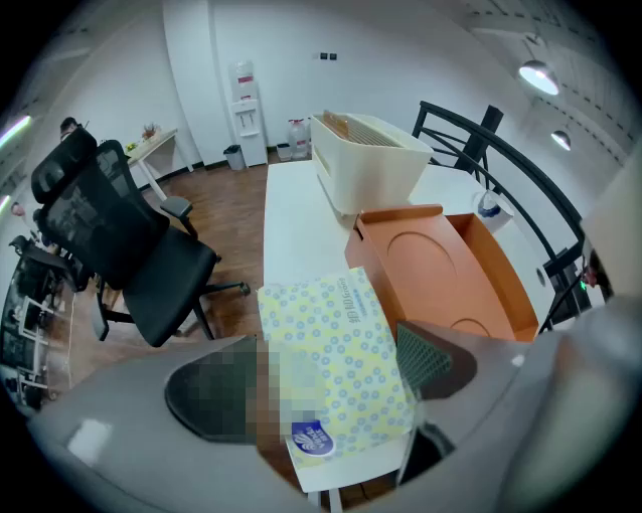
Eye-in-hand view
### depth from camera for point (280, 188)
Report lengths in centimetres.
30.9 cm

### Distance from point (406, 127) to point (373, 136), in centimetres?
293.1 cm

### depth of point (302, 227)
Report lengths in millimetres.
248 mm

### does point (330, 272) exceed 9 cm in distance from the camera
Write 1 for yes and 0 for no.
1

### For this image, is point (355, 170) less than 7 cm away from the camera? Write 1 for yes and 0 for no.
0

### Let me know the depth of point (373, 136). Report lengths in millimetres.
204 mm

